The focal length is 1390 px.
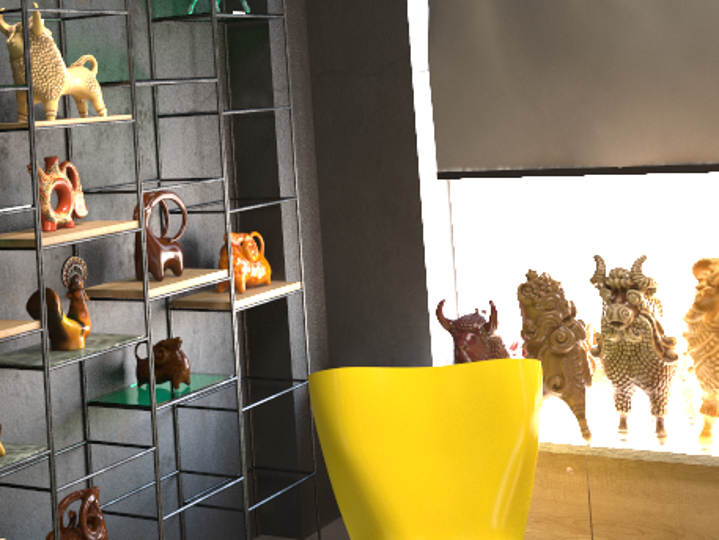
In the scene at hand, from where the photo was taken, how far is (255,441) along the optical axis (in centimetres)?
544

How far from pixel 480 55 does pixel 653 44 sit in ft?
2.06

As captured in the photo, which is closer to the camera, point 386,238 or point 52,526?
point 52,526

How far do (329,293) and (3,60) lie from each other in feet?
6.16

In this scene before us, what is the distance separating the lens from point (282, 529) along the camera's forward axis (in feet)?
17.8

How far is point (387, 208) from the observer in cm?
538

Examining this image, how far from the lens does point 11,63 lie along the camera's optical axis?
3940 millimetres

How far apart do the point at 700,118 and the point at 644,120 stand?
0.61ft

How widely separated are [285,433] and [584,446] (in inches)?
51.6

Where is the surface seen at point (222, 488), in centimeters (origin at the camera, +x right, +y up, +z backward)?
(-46, -71, -473)

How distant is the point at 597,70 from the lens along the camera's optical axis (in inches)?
193

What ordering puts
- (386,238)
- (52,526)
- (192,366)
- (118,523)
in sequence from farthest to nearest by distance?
(386,238), (192,366), (118,523), (52,526)

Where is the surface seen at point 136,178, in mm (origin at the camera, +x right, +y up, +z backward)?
(-687, 276, -4272)

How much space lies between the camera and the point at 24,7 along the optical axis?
12.3ft

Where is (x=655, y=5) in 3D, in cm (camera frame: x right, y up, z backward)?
(101, 90, -481)

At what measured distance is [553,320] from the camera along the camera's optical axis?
4.44m

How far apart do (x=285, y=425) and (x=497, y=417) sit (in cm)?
156

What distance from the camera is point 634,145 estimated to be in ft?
16.1

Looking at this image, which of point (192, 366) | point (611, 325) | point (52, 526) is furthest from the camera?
point (192, 366)

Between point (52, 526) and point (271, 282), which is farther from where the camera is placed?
point (271, 282)

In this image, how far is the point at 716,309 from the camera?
420cm

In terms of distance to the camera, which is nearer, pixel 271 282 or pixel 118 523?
pixel 118 523

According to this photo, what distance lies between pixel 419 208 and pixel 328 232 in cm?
40
